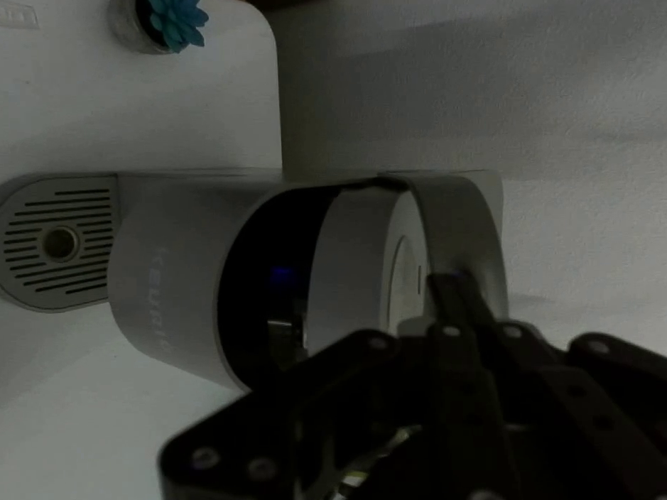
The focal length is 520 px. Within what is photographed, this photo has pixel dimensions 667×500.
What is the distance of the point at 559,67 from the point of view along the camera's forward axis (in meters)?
0.599

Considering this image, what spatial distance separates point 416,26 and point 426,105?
0.105m

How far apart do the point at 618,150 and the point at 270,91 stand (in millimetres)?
402

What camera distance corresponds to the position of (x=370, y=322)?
22.7 cm

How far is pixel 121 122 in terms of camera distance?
47.3cm

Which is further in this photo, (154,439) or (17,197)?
(154,439)

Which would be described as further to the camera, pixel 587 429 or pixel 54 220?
pixel 54 220

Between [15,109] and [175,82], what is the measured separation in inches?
5.71

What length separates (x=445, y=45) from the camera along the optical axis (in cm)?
68.0

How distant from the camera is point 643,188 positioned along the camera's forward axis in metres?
0.571

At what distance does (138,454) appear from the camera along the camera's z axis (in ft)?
1.713

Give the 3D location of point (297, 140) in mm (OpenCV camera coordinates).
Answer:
(-58, -180, 861)

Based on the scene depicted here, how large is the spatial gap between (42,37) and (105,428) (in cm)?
33.8

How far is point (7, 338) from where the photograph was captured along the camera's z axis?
1.380ft

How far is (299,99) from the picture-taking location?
33.17 inches

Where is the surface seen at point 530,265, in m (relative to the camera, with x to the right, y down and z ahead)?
(0.258, 0.021, 0.668)

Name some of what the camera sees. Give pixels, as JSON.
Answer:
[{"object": "chamber", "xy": [464, 220]}]

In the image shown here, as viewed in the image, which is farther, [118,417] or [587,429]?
[118,417]
